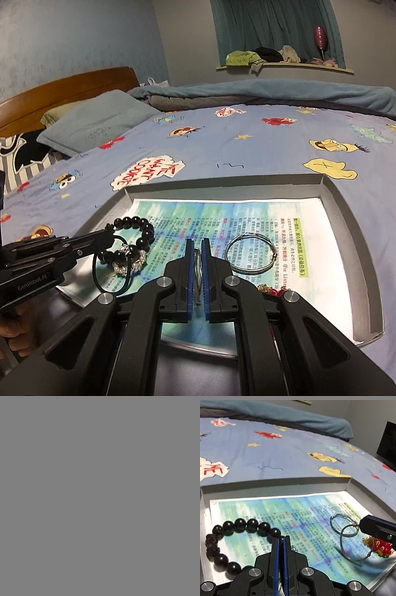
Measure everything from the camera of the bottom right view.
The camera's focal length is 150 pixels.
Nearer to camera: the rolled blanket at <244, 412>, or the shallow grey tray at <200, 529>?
shallow grey tray
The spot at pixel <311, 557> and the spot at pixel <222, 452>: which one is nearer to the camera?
spot at pixel <311, 557>
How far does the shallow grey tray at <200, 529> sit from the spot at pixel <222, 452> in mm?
278
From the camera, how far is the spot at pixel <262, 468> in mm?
324
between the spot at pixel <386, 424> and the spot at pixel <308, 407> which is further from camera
spot at pixel <308, 407>
